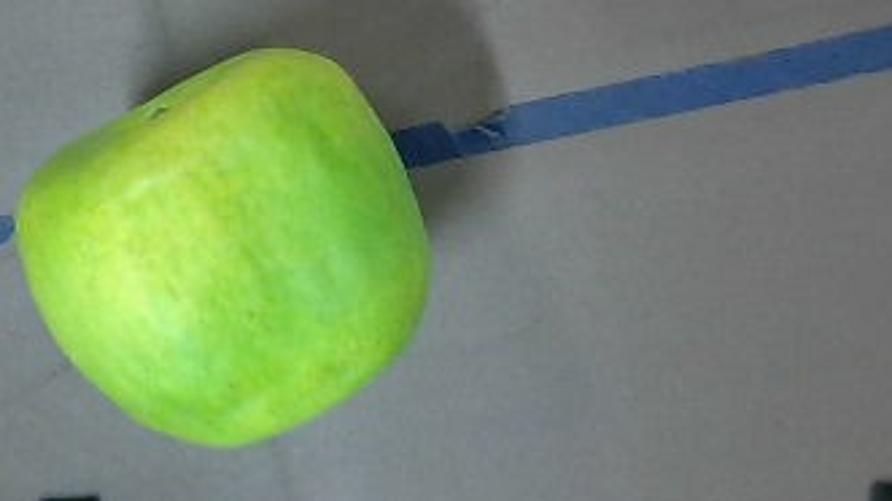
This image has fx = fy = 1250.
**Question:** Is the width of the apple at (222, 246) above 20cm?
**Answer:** no

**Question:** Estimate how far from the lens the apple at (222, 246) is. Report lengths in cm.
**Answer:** 23.4cm

